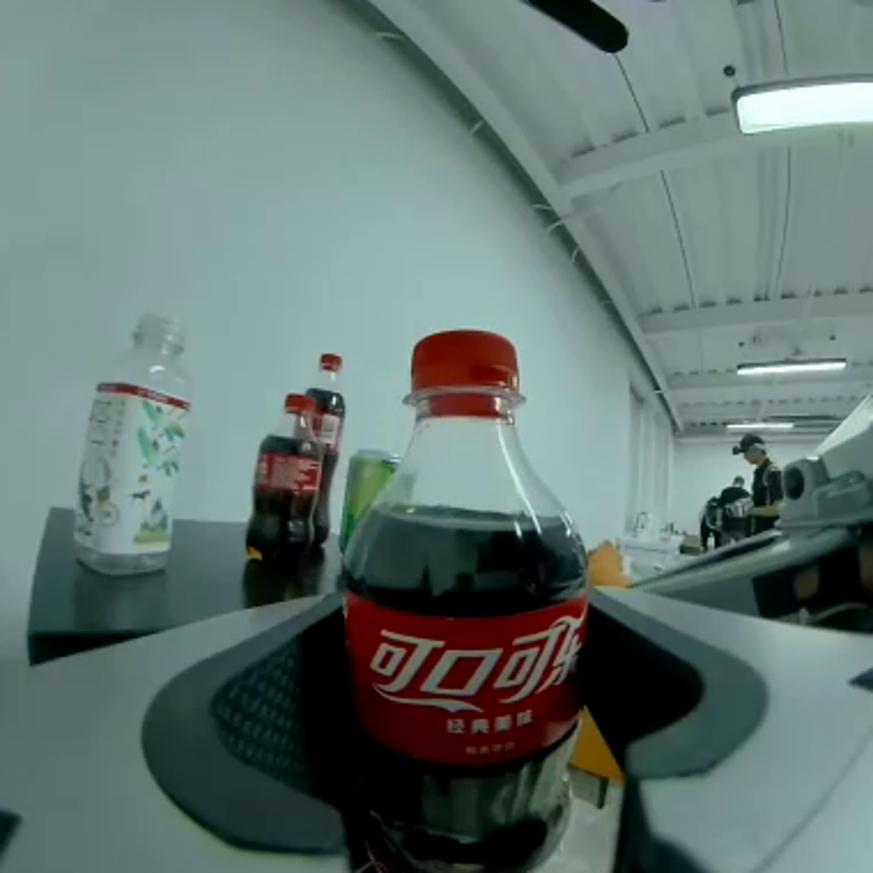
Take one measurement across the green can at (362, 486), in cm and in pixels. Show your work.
Actual size ≈ 8.9 cm
Endpoints: (340, 531), (380, 451)
Size in pixels = √((380 - 340)² + (531 - 451)²) = 89 px
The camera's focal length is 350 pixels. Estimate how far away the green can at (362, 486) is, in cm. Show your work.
Depth = focal length · actual size / size in pixels = 350 · 8.9 / 89 = 35.0 cm
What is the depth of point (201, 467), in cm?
60.5
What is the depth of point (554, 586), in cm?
7.9
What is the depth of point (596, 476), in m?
2.35
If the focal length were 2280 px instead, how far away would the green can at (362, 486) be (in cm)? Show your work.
Depth = focal length · actual size / size in pixels = 2280 · 8.9 / 89 = 228.0 cm
